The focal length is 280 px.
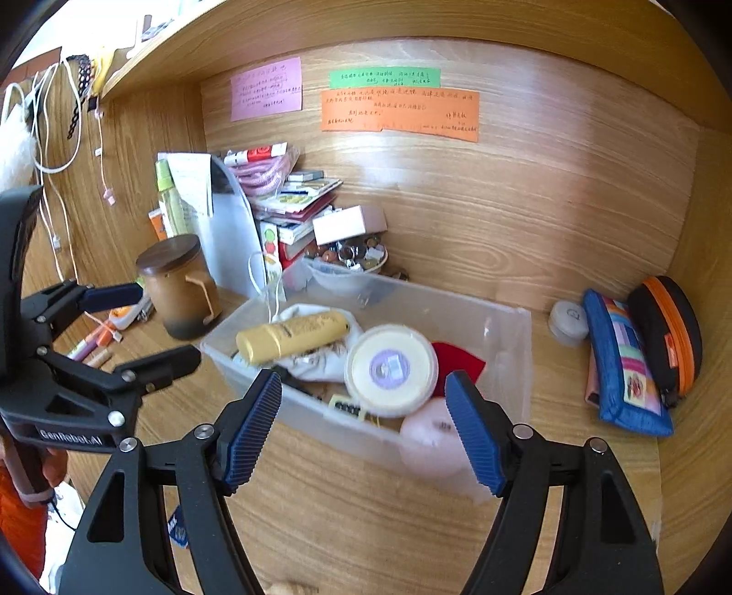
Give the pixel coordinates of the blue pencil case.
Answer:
[627,362]

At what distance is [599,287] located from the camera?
285mm

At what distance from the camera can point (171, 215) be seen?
326 mm

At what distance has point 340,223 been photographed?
0.332 metres

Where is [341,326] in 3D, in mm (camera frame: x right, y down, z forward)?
(-19, 21, 265)

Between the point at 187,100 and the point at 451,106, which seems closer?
the point at 451,106

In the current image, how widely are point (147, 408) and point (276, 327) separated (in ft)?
0.622

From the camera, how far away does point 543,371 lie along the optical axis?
269 millimetres

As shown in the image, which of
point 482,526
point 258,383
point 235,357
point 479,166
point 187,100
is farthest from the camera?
point 187,100

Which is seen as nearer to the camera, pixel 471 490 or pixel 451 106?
pixel 471 490

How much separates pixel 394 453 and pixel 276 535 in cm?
11.5

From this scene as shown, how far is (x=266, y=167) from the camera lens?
318mm

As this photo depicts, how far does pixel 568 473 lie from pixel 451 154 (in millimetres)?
335

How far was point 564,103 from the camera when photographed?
0.191 metres

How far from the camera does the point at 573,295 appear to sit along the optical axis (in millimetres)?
313

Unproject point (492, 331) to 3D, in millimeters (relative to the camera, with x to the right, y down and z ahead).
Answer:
(130, 27, 261)

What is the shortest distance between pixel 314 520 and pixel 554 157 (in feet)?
1.397

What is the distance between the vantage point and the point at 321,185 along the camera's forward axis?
1.119 ft
